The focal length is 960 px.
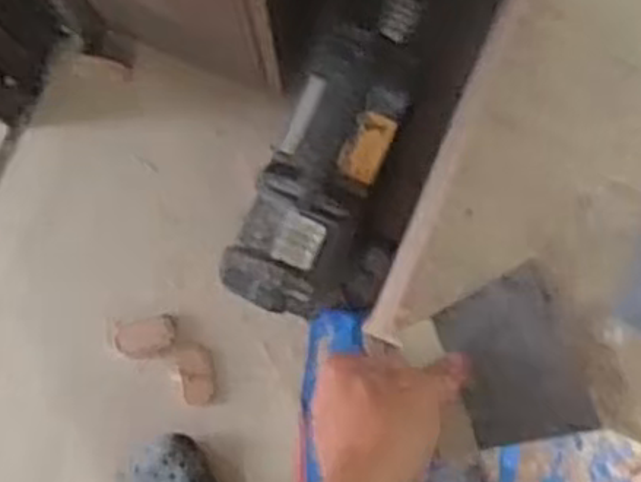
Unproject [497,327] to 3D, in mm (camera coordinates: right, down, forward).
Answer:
(111, 54, 598)

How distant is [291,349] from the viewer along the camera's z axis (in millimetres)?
1363

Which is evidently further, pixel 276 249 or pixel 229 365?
pixel 229 365

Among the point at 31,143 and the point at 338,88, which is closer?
the point at 338,88

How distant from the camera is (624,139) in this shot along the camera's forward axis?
608 mm

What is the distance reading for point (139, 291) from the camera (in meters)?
1.357

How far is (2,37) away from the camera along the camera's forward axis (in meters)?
1.206

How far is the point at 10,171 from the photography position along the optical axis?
136.0 cm

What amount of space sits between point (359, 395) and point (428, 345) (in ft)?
0.298

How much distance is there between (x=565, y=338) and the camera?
59.8 centimetres

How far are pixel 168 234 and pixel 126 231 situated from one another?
0.058 metres

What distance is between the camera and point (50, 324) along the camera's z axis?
136.0 cm

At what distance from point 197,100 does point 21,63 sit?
23.6 cm

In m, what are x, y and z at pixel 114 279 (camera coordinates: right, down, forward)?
(-0.285, 0.052, 1.351)

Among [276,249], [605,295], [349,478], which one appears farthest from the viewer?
[276,249]

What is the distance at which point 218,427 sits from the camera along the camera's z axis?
53.57 inches

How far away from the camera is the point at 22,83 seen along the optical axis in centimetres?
130.9

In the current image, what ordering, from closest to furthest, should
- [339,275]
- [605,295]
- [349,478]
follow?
[349,478], [605,295], [339,275]

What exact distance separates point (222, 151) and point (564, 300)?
0.802 meters

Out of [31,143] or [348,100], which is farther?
[31,143]

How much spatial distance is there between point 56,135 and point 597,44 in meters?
0.909

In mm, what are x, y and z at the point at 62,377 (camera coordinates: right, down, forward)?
(-356, 187, 1358)

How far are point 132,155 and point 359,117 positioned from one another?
1.292ft
